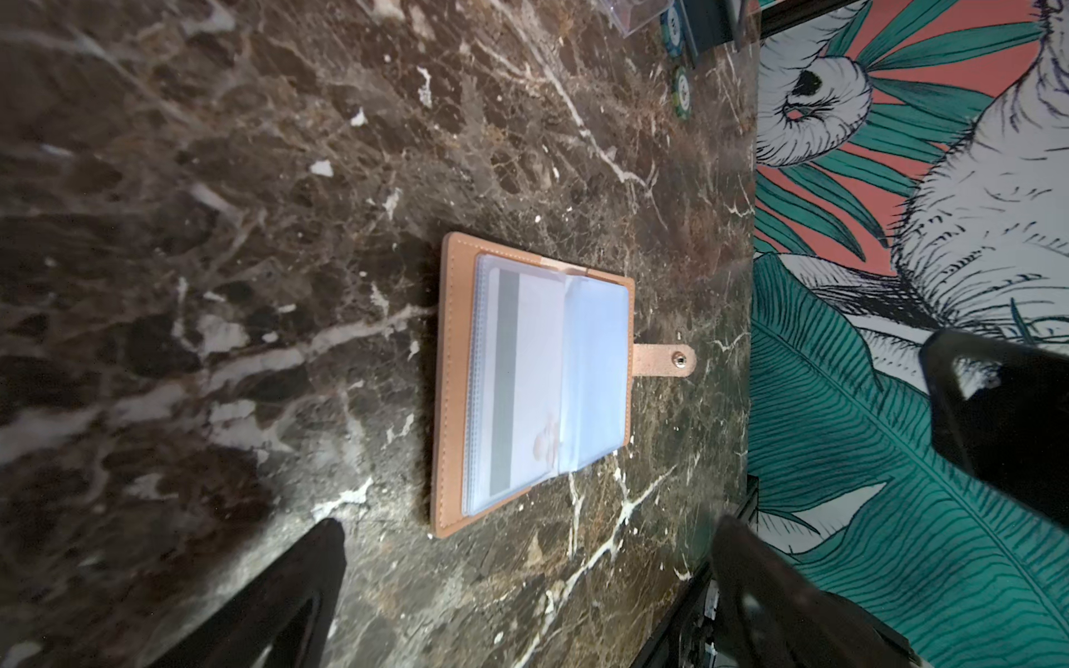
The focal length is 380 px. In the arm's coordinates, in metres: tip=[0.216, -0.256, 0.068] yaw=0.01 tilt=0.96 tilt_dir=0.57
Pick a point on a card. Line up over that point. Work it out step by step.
Card: at (539, 371)
Spot straight below the gripper: (394, 479)
Gap right in the picture ~ 0.067 m
Gap up in the picture ~ 0.028 m
Picture right, in the arm's axes = (cos(yaw), sin(yaw)) = (cos(0.01), sin(0.01)) = (1.000, 0.010)
Picture up, in the arm's axes = (-sin(yaw), cos(yaw)) = (-0.010, 1.000)
Move = gap right * picture right + gap up * picture up = 0.067 * (1.000, 0.010) + 0.028 * (-0.010, 1.000) = (0.067, 0.029) m
New position = tip + move = (0.216, -0.256) + (0.067, 0.029) = (0.283, -0.227) m
Distance to move = sqrt(0.067**2 + 0.029**2) = 0.073 m
Lined up to begin with (within 0.02 m)? 0.073 >= 0.02, so no
